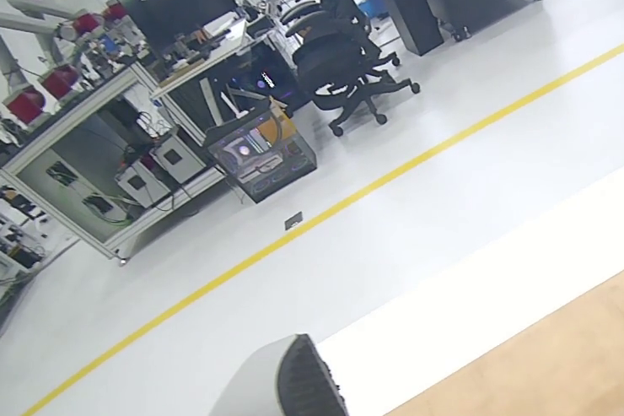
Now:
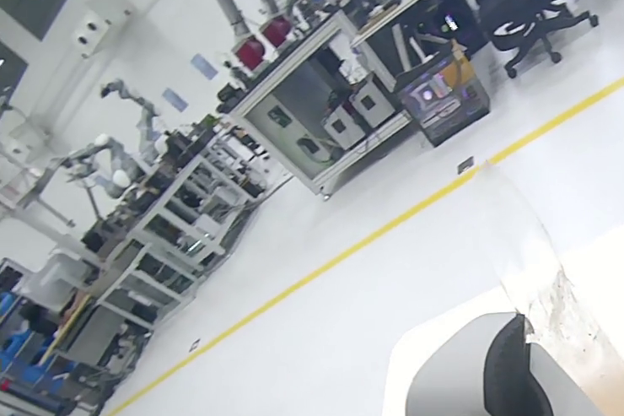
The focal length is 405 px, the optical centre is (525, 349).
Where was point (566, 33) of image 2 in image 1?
[389, 97]
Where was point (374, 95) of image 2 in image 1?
[180, 149]
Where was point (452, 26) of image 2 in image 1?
[269, 83]
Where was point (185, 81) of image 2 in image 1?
out of view
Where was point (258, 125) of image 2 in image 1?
[34, 184]
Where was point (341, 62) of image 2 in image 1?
[139, 113]
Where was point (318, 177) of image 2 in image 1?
[111, 239]
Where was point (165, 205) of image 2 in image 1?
out of view
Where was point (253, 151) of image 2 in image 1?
[27, 213]
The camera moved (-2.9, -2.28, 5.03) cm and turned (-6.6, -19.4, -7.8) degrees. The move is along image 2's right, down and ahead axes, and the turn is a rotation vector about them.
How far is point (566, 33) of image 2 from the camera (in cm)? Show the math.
Match in image 1: (389, 97)
Lens distortion: too large to triangulate
Estimated depth: about 258.2 cm
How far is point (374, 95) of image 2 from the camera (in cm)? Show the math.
Match in image 1: (180, 149)
Lens distortion: too large to triangulate
Estimated depth: about 283.6 cm
